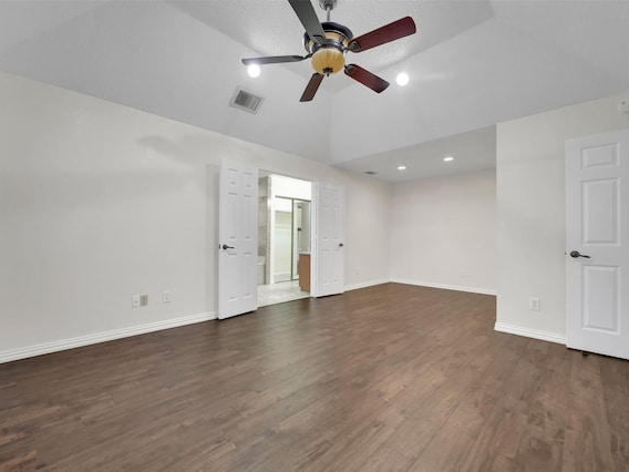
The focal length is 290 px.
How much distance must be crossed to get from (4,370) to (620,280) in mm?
5365

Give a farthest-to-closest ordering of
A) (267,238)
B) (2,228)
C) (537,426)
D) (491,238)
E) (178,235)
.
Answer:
(267,238), (491,238), (178,235), (2,228), (537,426)

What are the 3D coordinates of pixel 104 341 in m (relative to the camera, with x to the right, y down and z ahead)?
(-2.17, 1.09, 2.99)

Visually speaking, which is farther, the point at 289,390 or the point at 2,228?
the point at 2,228

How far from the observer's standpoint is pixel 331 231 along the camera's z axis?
5.36 meters

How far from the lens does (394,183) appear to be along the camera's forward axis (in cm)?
696

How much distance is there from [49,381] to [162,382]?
856 millimetres

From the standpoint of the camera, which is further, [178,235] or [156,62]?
[178,235]

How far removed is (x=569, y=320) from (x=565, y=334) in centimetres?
20

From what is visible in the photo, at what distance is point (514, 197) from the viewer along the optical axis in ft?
10.8

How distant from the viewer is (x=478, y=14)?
2585 millimetres

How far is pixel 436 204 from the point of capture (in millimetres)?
6260

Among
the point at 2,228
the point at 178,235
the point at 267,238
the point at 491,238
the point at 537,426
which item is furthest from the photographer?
the point at 267,238

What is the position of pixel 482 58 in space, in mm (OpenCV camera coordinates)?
(1692, -1791, 2888)

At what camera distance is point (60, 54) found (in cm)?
258

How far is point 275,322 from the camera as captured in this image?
12.0 feet

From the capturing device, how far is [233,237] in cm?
392

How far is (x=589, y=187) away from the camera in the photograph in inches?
109

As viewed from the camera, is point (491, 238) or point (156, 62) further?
point (491, 238)

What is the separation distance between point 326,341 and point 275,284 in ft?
12.5

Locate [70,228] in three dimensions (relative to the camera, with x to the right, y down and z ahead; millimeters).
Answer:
(-2396, -69, 2843)

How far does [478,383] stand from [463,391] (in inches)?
8.1

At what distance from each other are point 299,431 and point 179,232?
2738 mm
